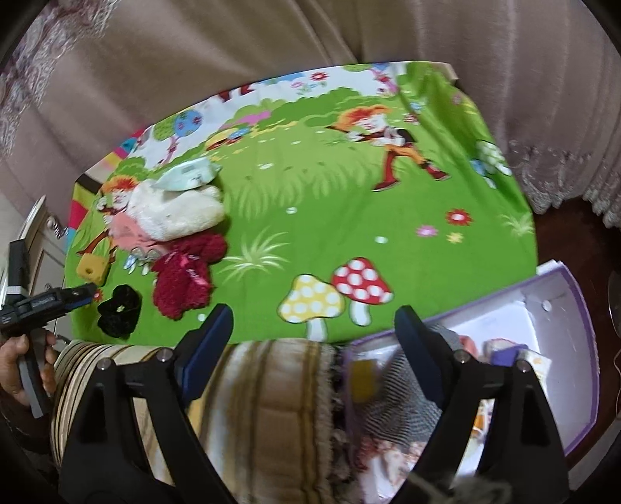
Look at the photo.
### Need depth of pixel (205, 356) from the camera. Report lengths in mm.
roughly 78 mm

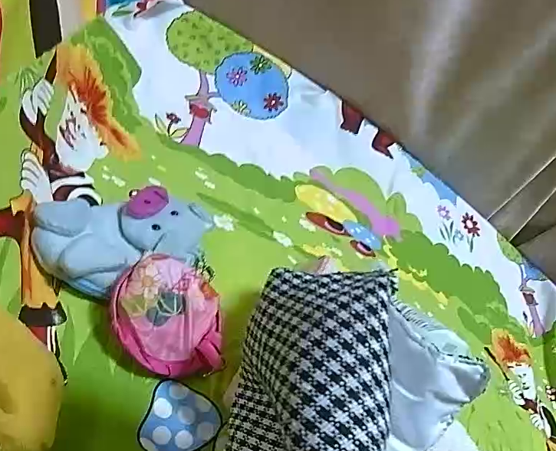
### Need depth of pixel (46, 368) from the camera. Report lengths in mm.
roughly 189 mm

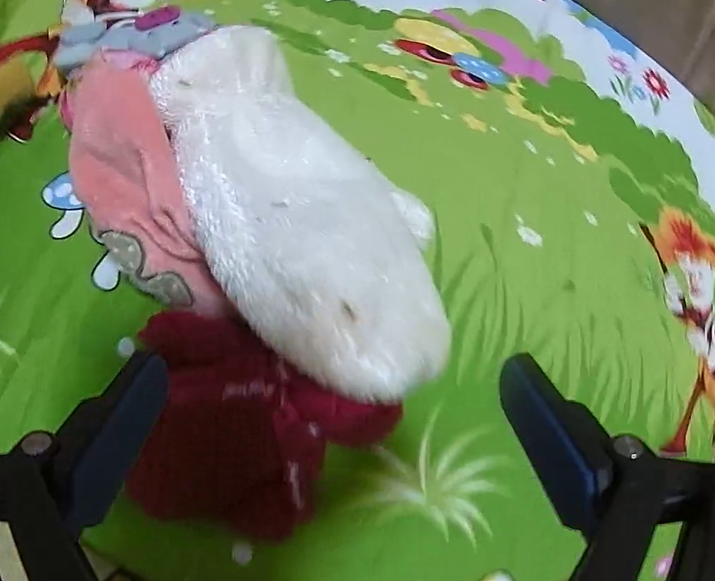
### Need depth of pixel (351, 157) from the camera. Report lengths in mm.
roughly 207 mm

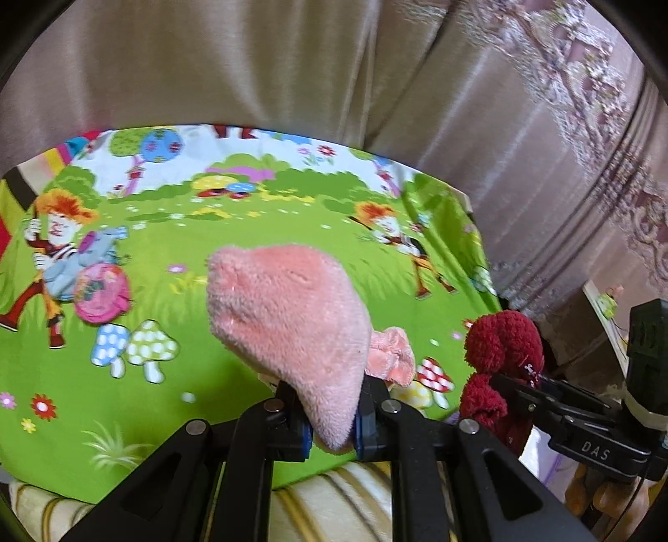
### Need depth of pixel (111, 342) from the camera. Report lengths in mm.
roughly 190 mm

